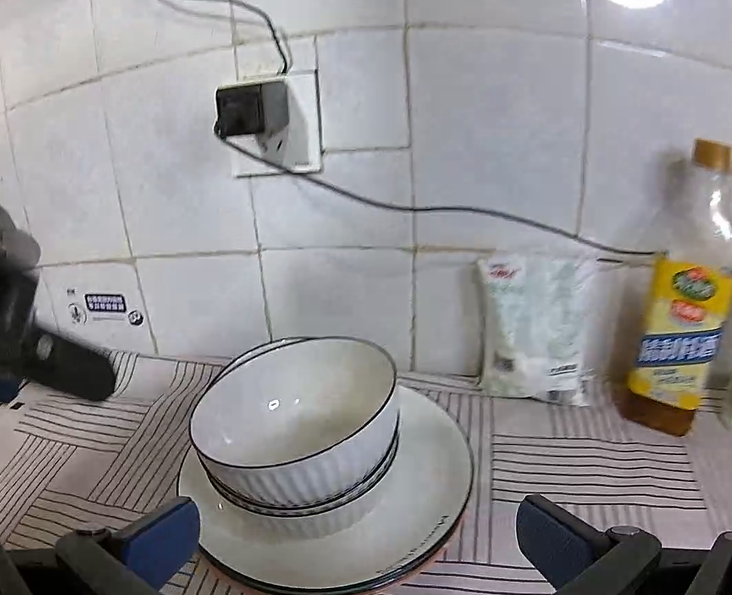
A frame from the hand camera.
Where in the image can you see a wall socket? (305, 147)
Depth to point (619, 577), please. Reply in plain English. Around 0.065 m.
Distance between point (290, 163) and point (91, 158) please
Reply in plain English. That's roughly 0.227 m.
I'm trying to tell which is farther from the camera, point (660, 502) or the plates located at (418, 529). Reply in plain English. Point (660, 502) lies farther out.
